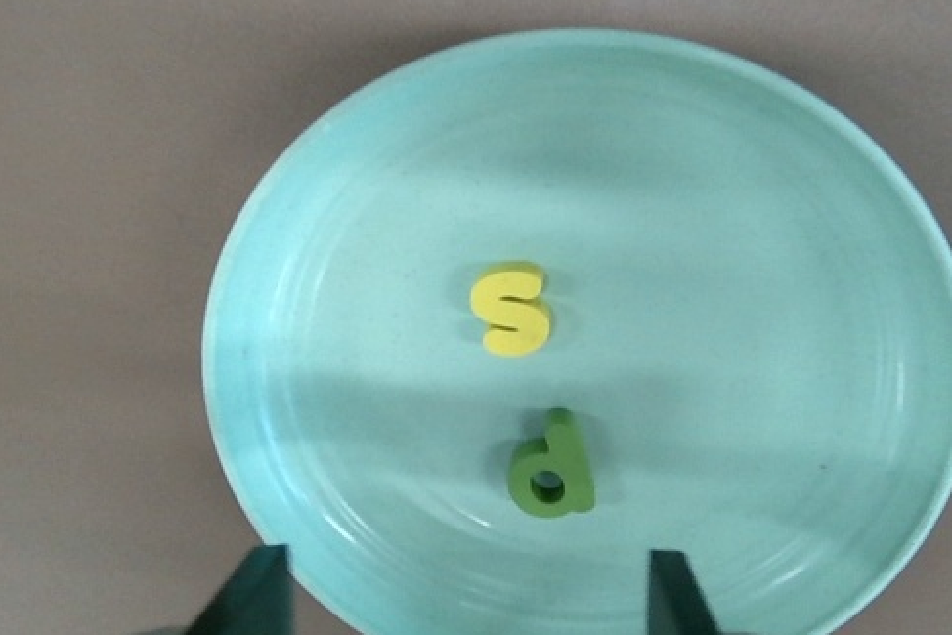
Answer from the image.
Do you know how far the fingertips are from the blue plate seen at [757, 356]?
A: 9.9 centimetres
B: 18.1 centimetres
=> A: 9.9 centimetres
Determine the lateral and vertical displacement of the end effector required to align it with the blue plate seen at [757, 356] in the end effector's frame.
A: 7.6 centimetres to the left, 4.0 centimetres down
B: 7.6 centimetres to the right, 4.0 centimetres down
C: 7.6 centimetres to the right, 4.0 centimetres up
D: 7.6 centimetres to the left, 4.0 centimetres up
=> C: 7.6 centimetres to the right, 4.0 centimetres up
